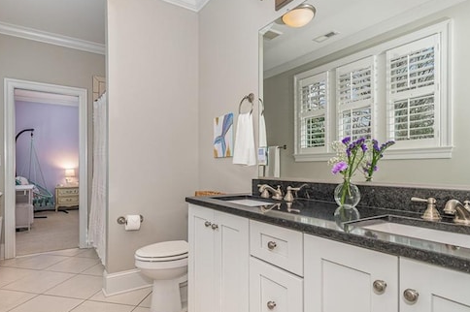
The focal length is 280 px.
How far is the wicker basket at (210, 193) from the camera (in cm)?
235.9
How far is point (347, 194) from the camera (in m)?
1.23
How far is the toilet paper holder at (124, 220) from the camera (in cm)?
237.7
